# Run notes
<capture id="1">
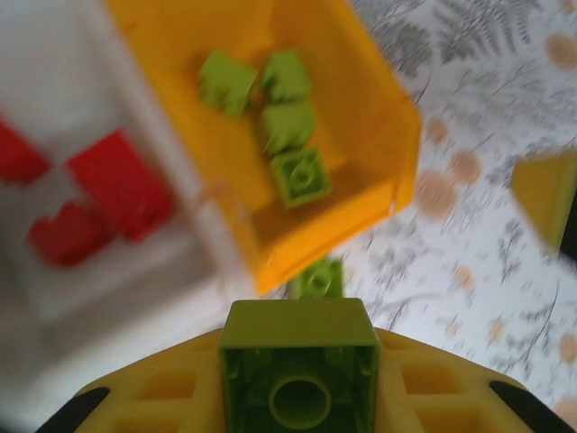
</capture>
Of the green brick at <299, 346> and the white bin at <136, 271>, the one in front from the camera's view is the green brick.
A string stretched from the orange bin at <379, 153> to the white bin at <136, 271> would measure 16.8 cm.
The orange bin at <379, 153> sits 22.1 cm from the camera.
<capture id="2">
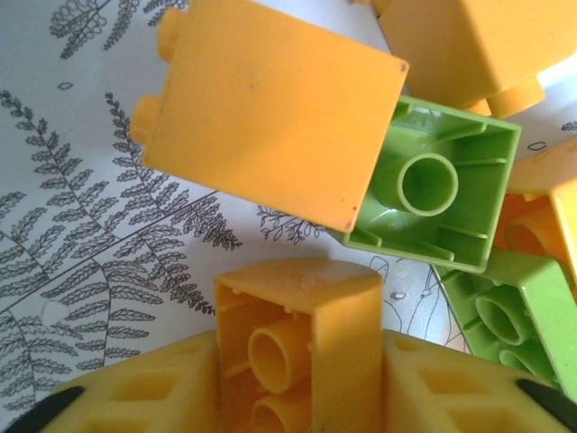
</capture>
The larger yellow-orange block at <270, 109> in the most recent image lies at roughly 5.9 cm from the camera.
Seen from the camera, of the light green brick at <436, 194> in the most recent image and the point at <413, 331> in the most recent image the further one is the point at <413, 331> in the most recent image.
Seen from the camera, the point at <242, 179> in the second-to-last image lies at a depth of 23.9 cm.
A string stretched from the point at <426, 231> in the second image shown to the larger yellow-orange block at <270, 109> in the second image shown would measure 5.4 cm.
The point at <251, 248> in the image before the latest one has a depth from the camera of 17.4 cm.
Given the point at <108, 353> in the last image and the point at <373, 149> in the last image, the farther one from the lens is the point at <108, 353> in the last image.
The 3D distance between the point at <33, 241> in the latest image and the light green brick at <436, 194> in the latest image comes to 9.8 cm.
